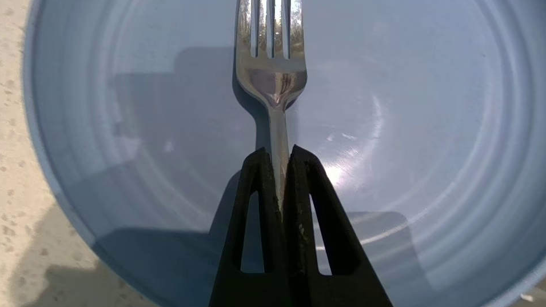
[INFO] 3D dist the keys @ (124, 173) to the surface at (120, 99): no keys in this image
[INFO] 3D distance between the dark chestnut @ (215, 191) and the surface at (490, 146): dark chestnut not visible
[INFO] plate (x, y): (450, 139)
